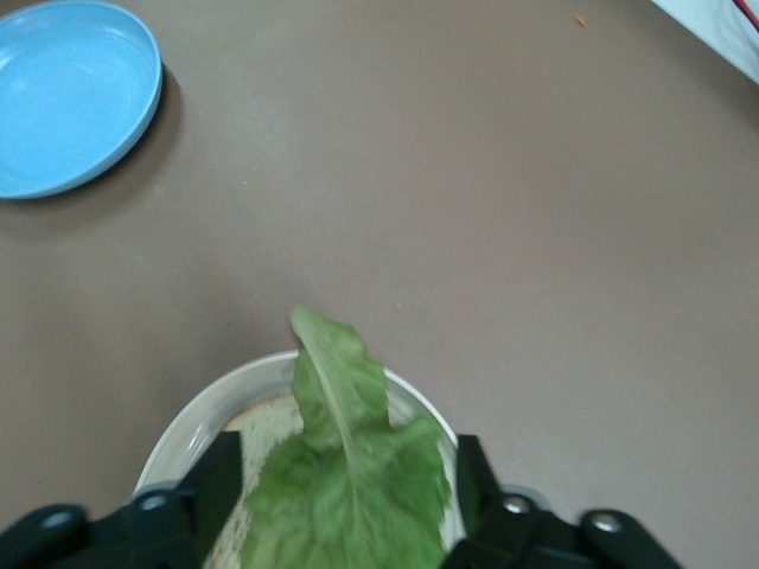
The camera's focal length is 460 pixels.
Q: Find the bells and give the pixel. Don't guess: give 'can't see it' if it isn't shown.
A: can't see it
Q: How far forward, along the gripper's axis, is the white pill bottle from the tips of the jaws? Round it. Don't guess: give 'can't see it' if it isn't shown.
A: can't see it
Q: Is a bread slice in the frame? (Y/N)
A: Y.
